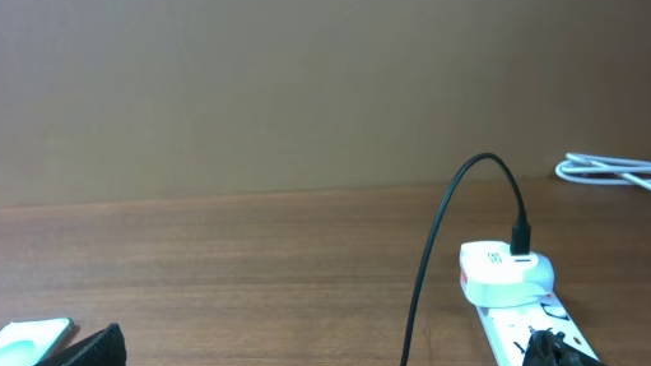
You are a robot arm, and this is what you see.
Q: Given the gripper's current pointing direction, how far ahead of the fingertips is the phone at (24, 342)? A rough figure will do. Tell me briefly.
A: Looks like 20 centimetres.
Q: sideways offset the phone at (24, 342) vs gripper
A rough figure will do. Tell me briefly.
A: Maybe 26 centimetres left.
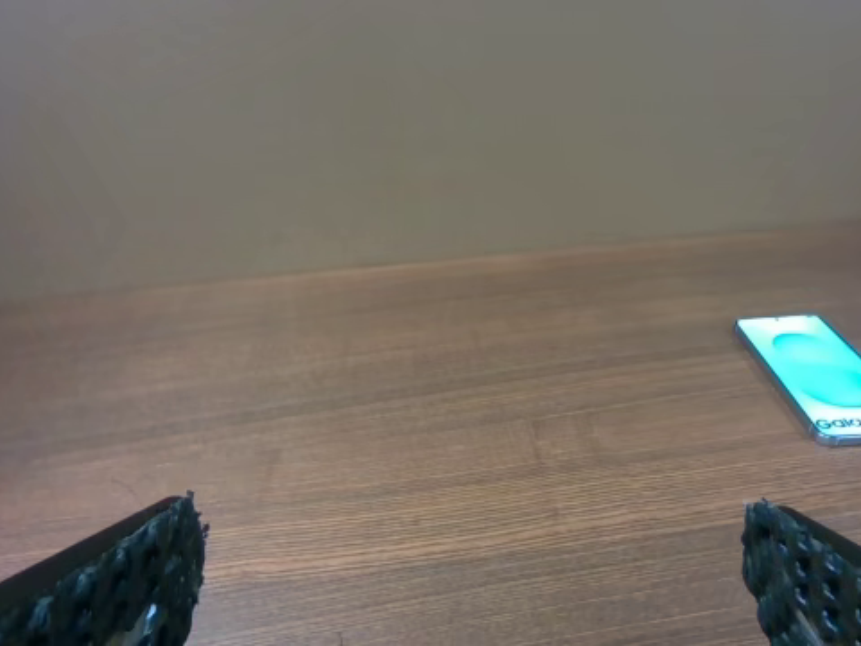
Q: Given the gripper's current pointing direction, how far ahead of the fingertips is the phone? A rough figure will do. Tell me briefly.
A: Looks like 23 centimetres.
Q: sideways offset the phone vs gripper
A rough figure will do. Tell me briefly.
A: Maybe 23 centimetres right.
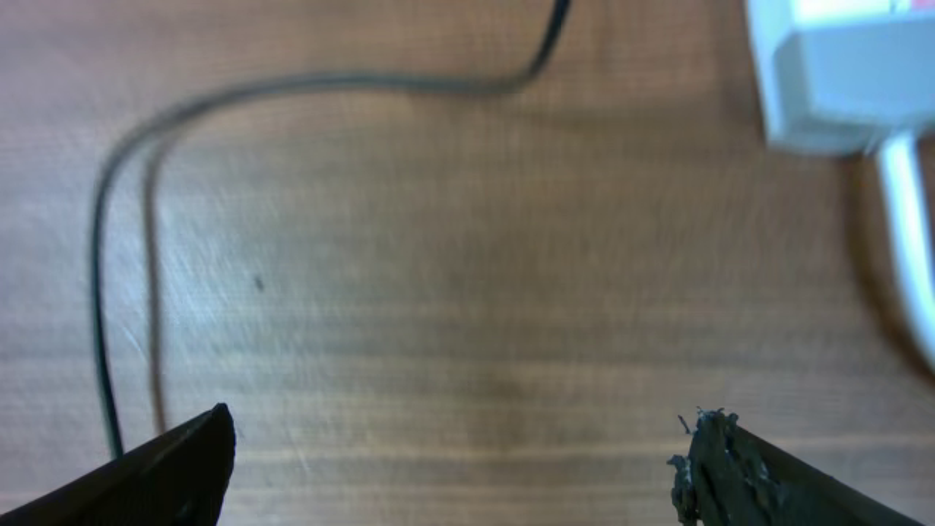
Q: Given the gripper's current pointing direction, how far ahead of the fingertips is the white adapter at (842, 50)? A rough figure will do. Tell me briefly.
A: Looks like 8 centimetres.
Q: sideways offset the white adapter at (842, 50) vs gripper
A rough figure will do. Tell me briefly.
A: Maybe 11 centimetres right.
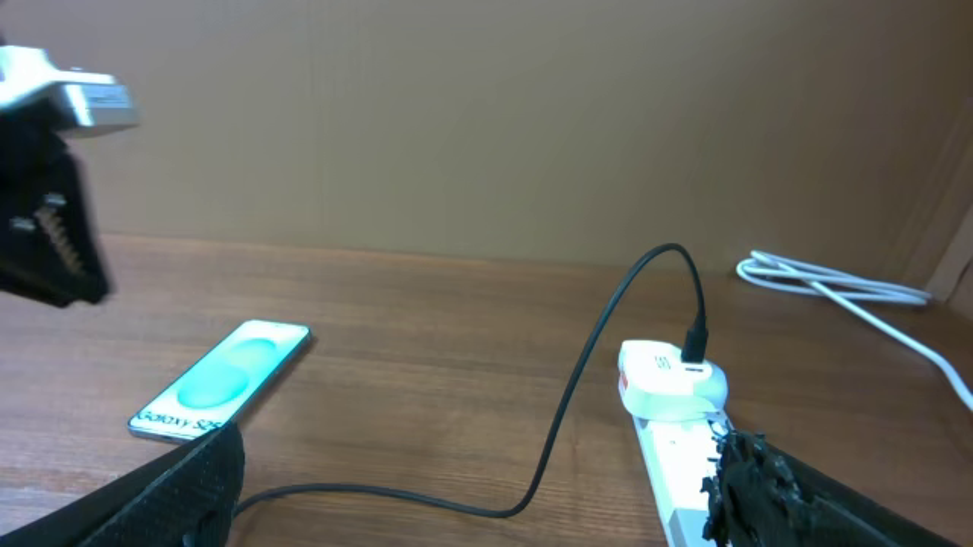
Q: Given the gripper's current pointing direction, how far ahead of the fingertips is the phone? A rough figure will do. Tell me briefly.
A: Looks like 24 centimetres.
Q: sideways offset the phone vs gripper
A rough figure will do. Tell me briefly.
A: Maybe 20 centimetres left.
